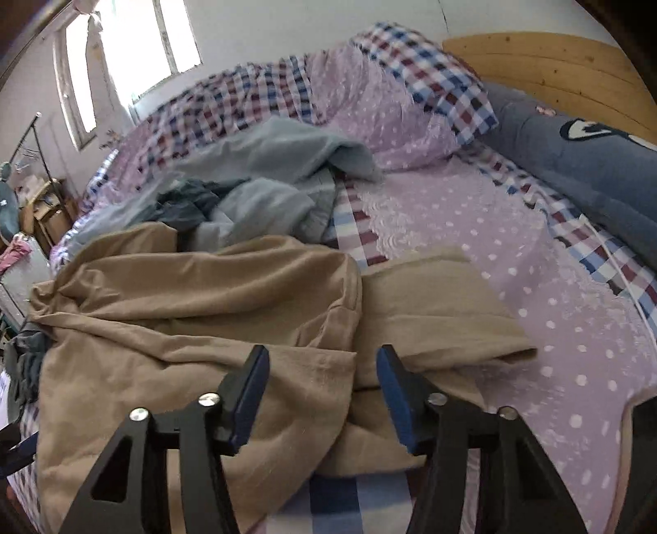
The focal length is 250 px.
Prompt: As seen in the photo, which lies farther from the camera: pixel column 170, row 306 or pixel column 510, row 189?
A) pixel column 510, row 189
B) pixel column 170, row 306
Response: A

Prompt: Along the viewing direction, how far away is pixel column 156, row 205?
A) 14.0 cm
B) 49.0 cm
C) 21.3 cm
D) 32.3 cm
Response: D

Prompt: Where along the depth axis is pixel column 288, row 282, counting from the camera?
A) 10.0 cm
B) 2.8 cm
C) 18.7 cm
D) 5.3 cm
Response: C

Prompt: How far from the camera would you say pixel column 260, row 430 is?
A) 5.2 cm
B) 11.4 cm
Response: B

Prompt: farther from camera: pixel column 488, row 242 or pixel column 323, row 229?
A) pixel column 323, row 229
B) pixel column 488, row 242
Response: A

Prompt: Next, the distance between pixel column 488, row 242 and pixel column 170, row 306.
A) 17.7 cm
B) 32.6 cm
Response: B

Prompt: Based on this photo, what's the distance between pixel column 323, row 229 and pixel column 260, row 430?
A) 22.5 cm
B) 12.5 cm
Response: A

